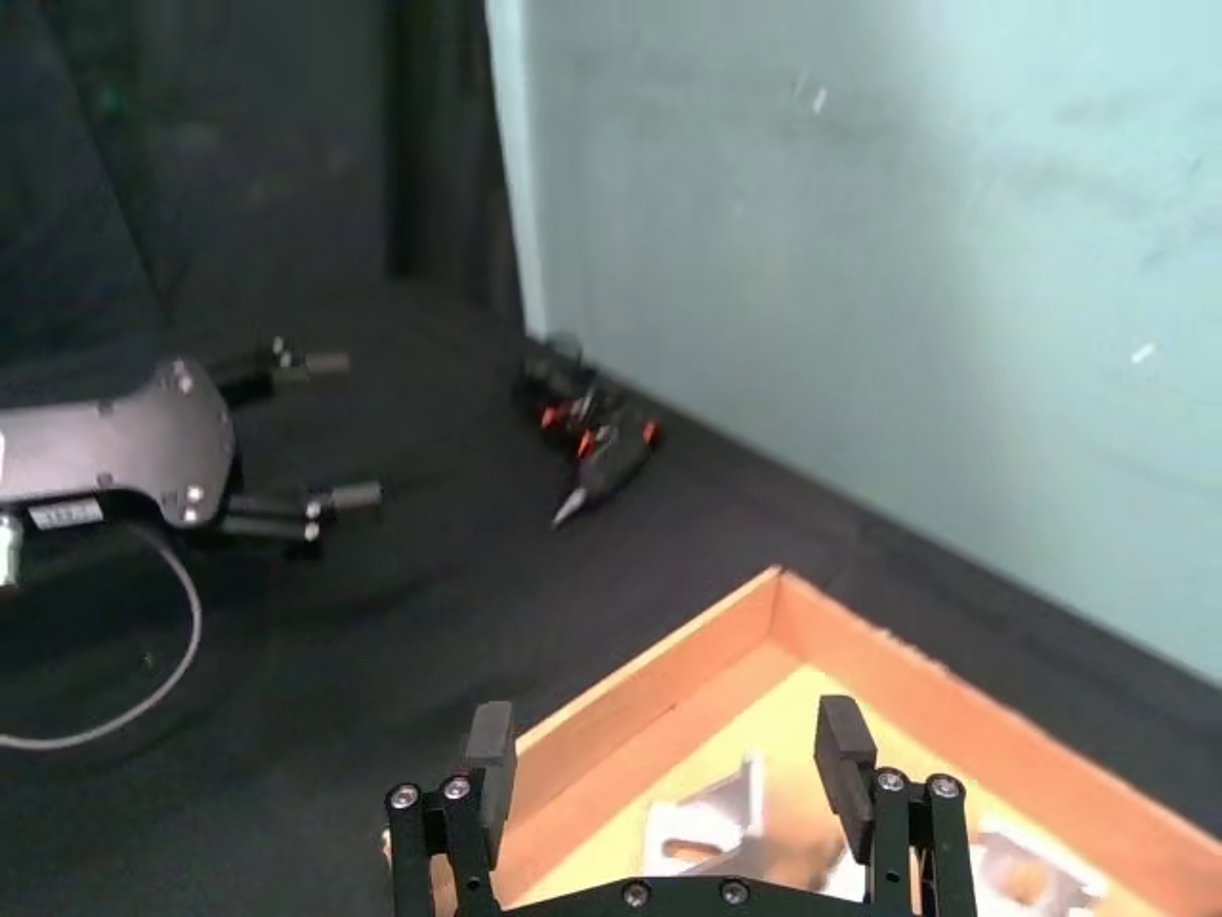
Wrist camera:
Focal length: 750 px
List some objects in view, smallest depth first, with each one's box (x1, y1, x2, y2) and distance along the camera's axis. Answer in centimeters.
1. white plastic part: [642, 753, 764, 877]; 28.4 cm
2. orange wooden box: [495, 569, 1222, 917]; 34.6 cm

